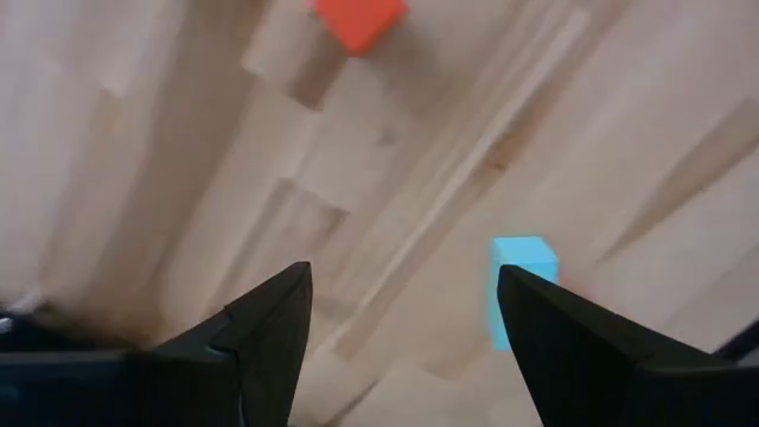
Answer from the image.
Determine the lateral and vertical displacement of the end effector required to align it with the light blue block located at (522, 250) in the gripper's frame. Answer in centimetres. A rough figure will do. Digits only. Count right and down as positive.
(7, 4)

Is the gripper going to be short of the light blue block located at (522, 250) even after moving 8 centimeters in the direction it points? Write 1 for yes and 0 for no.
1

